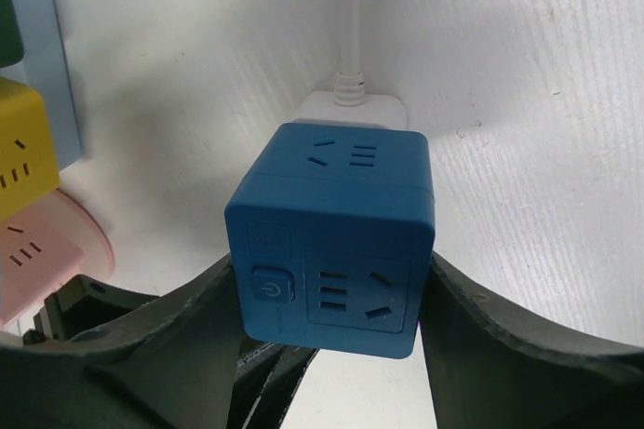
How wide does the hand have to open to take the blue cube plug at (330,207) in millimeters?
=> About 58 millimeters across.
